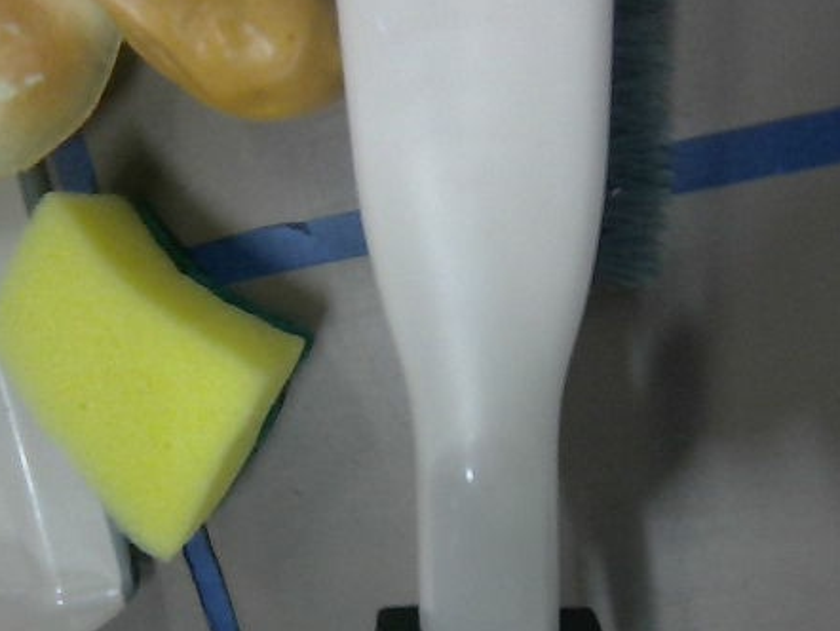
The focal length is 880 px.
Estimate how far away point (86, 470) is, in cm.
19.3
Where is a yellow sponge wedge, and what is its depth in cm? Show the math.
Position in the image: (151, 379)
Endpoints: (6, 273), (243, 461)
Size in pixels = √((243 - 6)² + (461 - 273)²) = 303 px
Actual size ≈ 6.4 cm
Distance from the camera = focal length · actual size / size in pixels = 880 · 6.4 / 303 = 18.6 cm
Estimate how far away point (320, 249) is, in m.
0.19
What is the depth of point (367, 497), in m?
0.20
